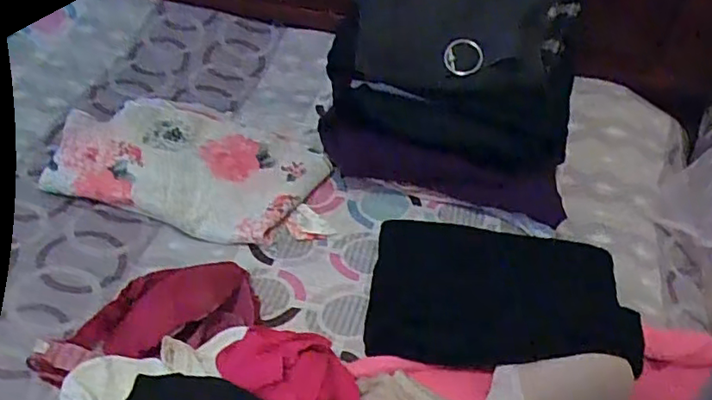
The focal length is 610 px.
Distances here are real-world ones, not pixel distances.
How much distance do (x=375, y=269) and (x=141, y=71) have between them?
61.0 centimetres

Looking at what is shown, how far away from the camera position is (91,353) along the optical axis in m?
0.68

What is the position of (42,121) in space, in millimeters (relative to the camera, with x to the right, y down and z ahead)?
(-486, -122, 952)

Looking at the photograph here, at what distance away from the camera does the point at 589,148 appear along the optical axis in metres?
0.97

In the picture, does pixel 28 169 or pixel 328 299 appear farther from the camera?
pixel 28 169

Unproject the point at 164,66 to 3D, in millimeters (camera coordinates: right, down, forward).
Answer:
(-350, -243, 1121)

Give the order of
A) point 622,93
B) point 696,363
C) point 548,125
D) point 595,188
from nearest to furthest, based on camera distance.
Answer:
point 696,363 → point 548,125 → point 595,188 → point 622,93

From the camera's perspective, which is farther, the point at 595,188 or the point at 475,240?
the point at 595,188

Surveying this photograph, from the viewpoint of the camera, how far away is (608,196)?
0.92 meters

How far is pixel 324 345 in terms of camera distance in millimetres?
622

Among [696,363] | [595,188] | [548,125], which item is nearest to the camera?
[696,363]

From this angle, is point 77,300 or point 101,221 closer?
point 77,300

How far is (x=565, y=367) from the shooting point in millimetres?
641

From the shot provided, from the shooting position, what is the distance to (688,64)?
105.9cm

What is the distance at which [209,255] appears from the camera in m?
0.80

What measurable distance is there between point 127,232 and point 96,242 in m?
0.04

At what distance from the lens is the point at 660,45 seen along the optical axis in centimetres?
98.7

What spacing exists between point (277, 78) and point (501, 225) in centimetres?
51.9

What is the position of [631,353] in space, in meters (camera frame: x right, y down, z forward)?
(0.289, 0.162, 0.645)

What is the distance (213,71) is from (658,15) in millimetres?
745

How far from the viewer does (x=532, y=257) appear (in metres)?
0.81

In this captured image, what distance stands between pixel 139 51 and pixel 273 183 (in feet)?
1.51

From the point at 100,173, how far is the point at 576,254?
647mm
